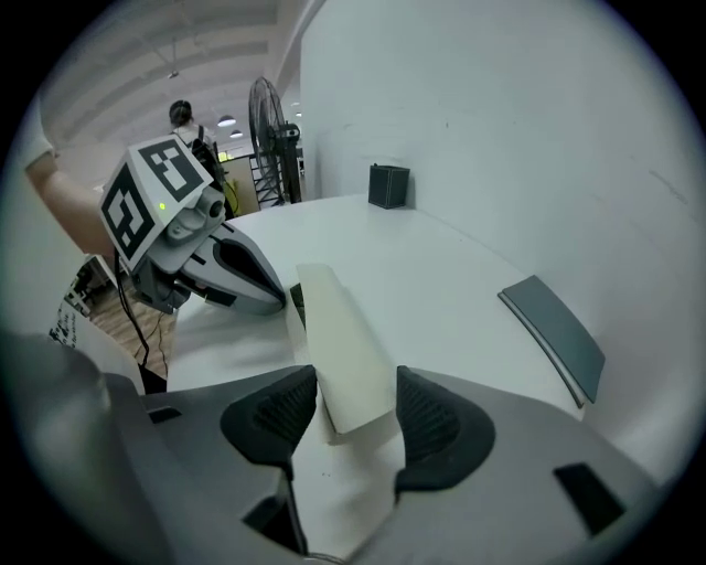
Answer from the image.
Q1. I want to know how far pixel (412, 276) is from the camera. Report lengths in mm. Just the number.
A1. 257

Q2. Give me the difference in range between the fan at (264, 139) and pixel (255, 276), the first being farther. Report lengths in mm. Just the number.
A2. 577

Q3. The fan at (264, 139) is how far from pixel (385, 308), in mm? Just the number.
A3. 1198

Q4. How far off is pixel (478, 262) from whoever took this picture, in mm? Just the number.
A4. 292

Q5. Identify whichever of pixel (385, 308) and pixel (311, 259) lies farther from the camera.
A5. pixel (311, 259)

Q6. In terms of depth, which comes first from the camera: pixel (319, 153) or pixel (499, 310)?
A6. pixel (499, 310)

